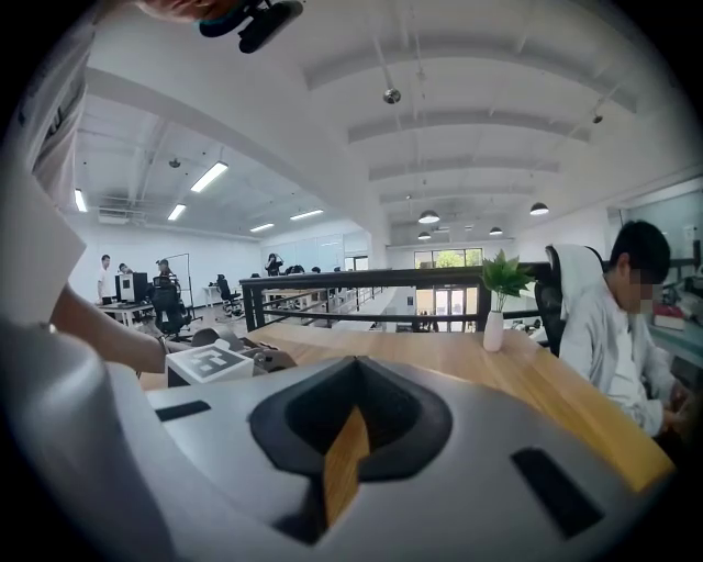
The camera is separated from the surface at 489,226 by 4.97 m.
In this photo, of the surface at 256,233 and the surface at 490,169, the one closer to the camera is the surface at 490,169.
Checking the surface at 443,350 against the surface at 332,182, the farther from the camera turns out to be the surface at 332,182.
